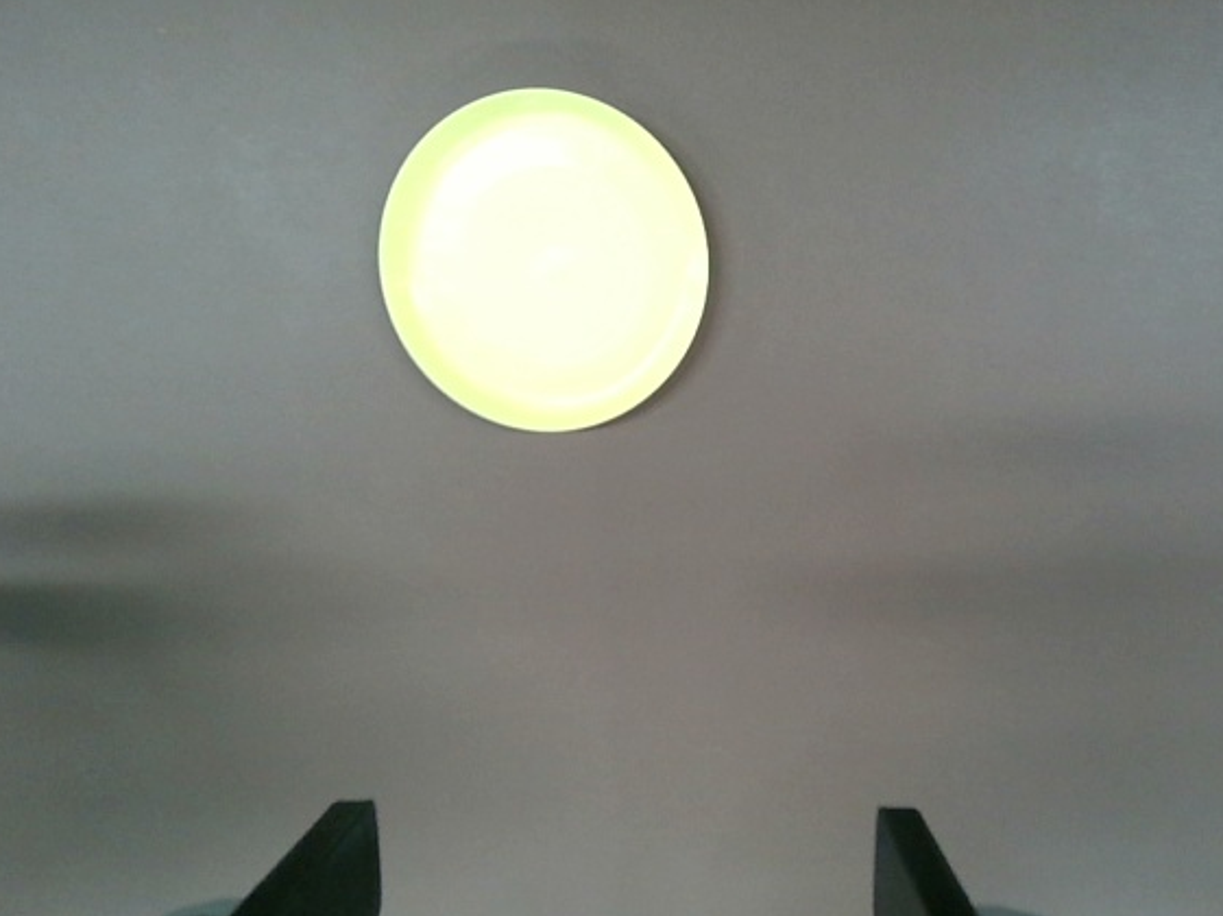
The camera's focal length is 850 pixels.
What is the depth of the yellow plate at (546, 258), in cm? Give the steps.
Actual size ≈ 18.6 cm
Opposite edges: (422, 139), (666, 383)
Size in the image = √((666 - 422)² + (383 - 139)²) = 345 px
Depth = focal length · actual size / size in the image = 850 · 18.6 / 345 = 45.8 cm
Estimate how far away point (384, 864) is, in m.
0.60
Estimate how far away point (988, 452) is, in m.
0.51
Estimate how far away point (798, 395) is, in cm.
50.4
